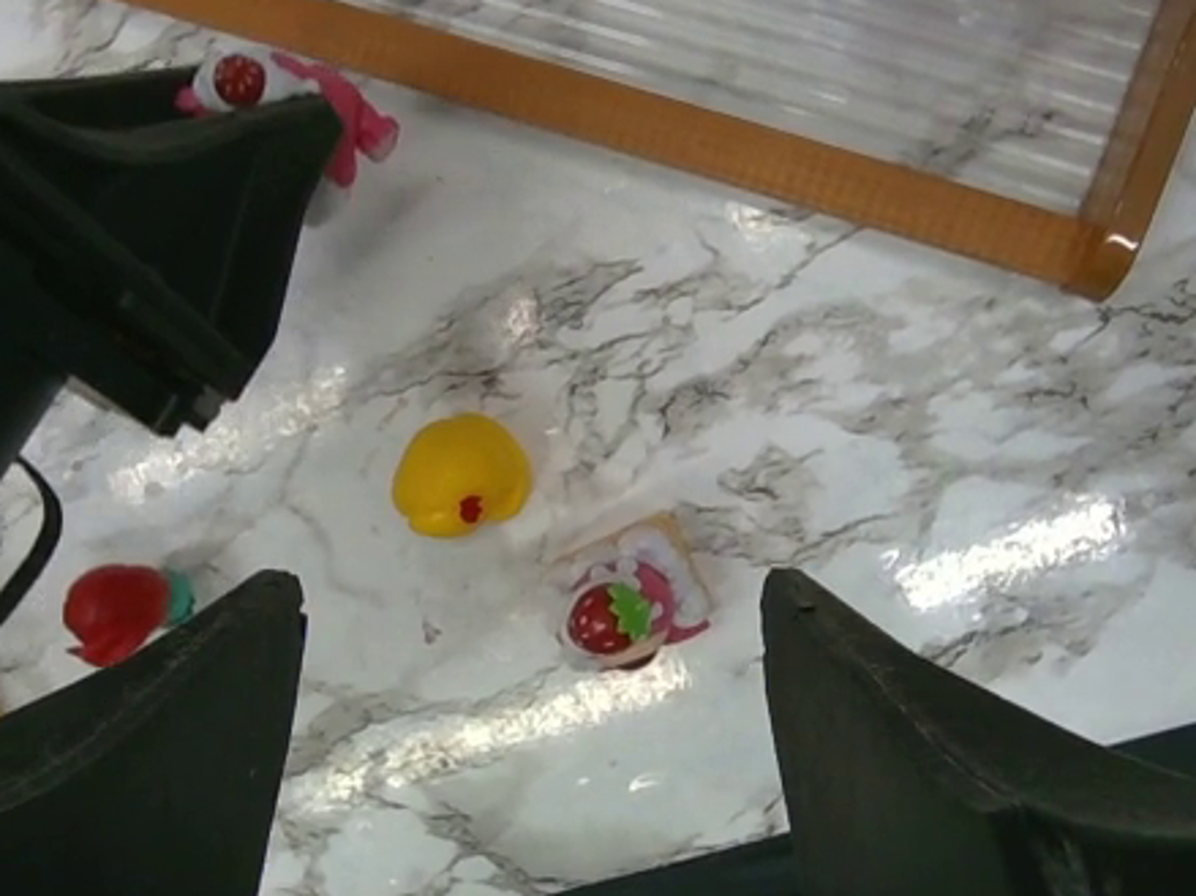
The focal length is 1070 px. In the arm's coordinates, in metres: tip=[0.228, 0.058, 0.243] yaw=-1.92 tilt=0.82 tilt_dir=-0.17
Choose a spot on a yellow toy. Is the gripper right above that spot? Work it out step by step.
Yellow toy: pixel (464, 475)
Where the gripper would land: (683, 467)
Offset right in the image ≈ -0.063 m
Offset up in the image ≈ 0.001 m
Image right, in the arm's axes = (cos(yaw), sin(yaw)) = (cos(-1.92), sin(-1.92)) = (-0.342, -0.940)
Image up, in the arm's axes = (-sin(yaw), cos(yaw)) = (0.940, -0.342)
Move = offset right × image right + offset up × image up = -0.063 × (-0.342, -0.940) + 0.001 × (0.940, -0.342) = (0.022, 0.059) m
Target = tip + move = (0.228, 0.058) + (0.022, 0.059) = (0.250, 0.117) m
Length of the move = √(0.022² + 0.059²) = 0.063 m
Lined up (within 0.02 m)? 0.063 ≥ 0.02, so no
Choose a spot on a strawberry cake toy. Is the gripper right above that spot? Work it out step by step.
Strawberry cake toy: pixel (633, 586)
Where the gripper would land: (683, 467)
Offset right in the image ≈ -0.010 m
Offset up in the image ≈ -0.033 m
Image right, in the arm's axes = (cos(yaw), sin(yaw)) = (cos(-1.92), sin(-1.92)) = (-0.342, -0.940)
Image up, in the arm's axes = (-sin(yaw), cos(yaw)) = (0.940, -0.342)
Move = offset right × image right + offset up × image up = -0.010 × (-0.342, -0.940) + (-0.033) × (0.940, -0.342) = (-0.028, 0.021) m
Target = tip + move = (0.228, 0.058) + (-0.028, 0.021) = (0.200, 0.079) m
Length of the move = √((-0.028)² + 0.021²) = 0.035 m
Lined up (within 0.02 m)? 0.035 ≥ 0.02, so no
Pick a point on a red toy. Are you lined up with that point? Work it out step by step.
Red toy: pixel (118, 605)
Where the gripper would land: (683, 467)
Offset right in the image ≈ -0.192 m
Offset up in the image ≈ -0.045 m
Image right, in the arm's axes = (cos(yaw), sin(yaw)) = (cos(-1.92), sin(-1.92)) = (-0.342, -0.940)
Image up, in the arm's axes = (-sin(yaw), cos(yaw)) = (0.940, -0.342)
Move = offset right × image right + offset up × image up = -0.192 × (-0.342, -0.940) + (-0.045) × (0.940, -0.342) = (0.023, 0.196) m
Target = tip + move = (0.228, 0.058) + (0.023, 0.196) = (0.251, 0.254) m
Length of the move = √(0.023² + 0.196²) = 0.197 m
Lined up (within 0.02 m)? 0.197 ≥ 0.02, so no
